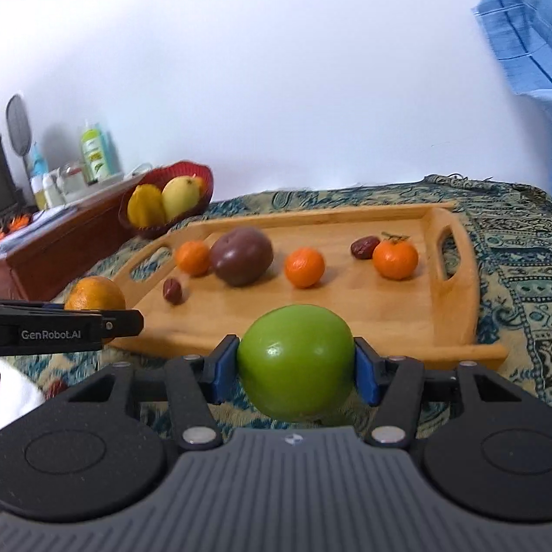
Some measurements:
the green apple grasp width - 0.045 meters
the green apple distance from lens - 0.111 meters
